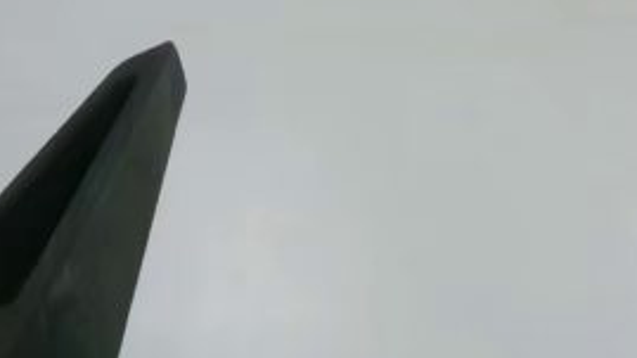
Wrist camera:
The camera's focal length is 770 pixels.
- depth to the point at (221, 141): 12.4 in
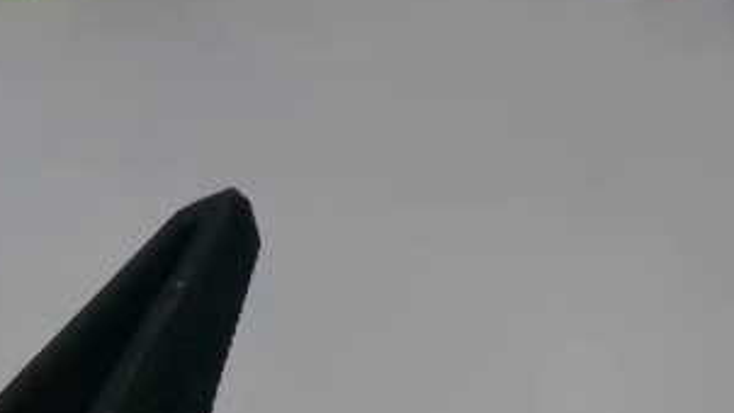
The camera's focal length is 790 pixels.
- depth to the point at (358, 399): 10.2 in
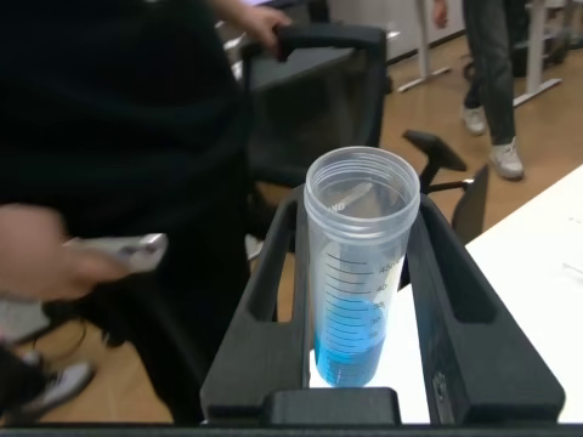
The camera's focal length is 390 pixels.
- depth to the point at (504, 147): 67.2 in
